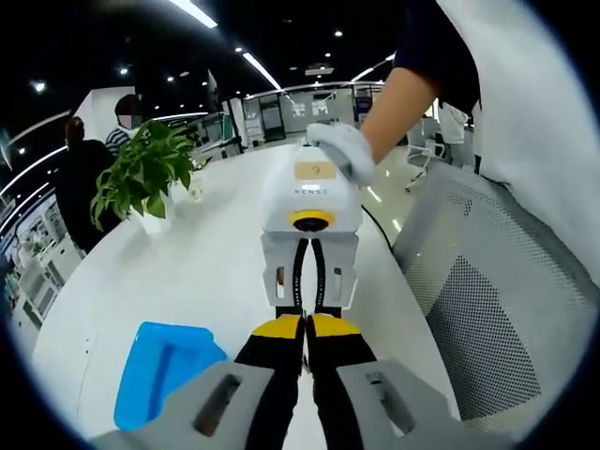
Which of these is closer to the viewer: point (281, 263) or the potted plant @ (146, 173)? Point (281, 263).
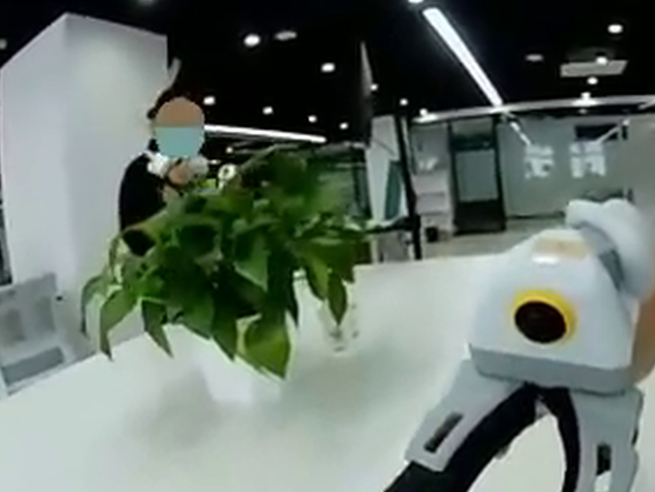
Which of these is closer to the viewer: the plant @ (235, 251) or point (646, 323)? Point (646, 323).
